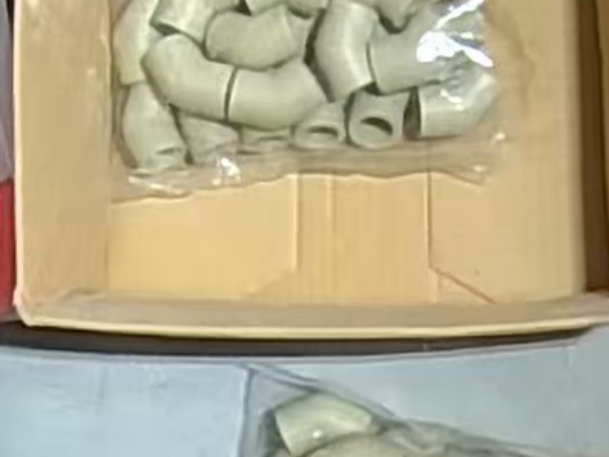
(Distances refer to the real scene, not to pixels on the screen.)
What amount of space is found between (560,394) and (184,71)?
259 millimetres

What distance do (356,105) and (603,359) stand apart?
18.6 centimetres

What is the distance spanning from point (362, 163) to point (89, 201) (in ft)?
0.47

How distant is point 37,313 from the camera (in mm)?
525

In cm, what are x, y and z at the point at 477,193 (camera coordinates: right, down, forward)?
(9.3, -1.8, 61.5)

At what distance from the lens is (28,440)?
2.164 feet

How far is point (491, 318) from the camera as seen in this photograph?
1.961ft

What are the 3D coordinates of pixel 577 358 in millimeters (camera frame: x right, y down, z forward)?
(144, 68, 607)

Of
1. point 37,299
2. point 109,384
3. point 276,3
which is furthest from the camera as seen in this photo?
point 109,384

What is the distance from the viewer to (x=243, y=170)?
62.2 cm

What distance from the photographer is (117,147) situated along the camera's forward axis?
0.63 meters

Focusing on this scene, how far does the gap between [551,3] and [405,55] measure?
0.09 m

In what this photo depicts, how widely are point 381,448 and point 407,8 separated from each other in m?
0.22

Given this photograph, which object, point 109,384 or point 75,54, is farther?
point 109,384

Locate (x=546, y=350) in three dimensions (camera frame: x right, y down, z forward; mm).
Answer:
(128, 64, 608)

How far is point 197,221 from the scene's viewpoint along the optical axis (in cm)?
62.8

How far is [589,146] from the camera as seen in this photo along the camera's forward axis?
0.60 meters

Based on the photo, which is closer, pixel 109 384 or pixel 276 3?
pixel 276 3

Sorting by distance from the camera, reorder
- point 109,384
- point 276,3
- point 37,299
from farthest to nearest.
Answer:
1. point 109,384
2. point 276,3
3. point 37,299

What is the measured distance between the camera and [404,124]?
1.998 ft

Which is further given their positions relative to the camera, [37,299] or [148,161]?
[148,161]

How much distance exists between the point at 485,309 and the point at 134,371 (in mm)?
200

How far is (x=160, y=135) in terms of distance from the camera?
61.2 centimetres
